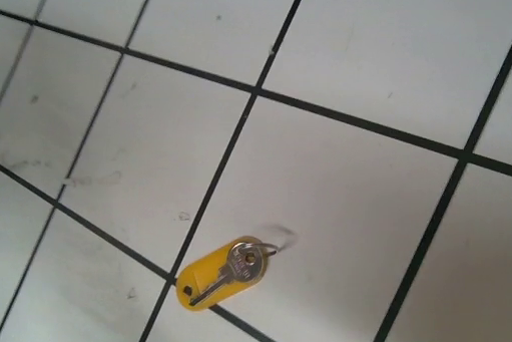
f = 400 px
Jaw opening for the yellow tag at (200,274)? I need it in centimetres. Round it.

approximately 2 cm

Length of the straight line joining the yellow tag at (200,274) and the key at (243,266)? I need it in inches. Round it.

approximately 1 in

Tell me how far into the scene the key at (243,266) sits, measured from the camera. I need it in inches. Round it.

approximately 7 in

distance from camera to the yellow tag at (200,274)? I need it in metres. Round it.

approximately 0.18 m

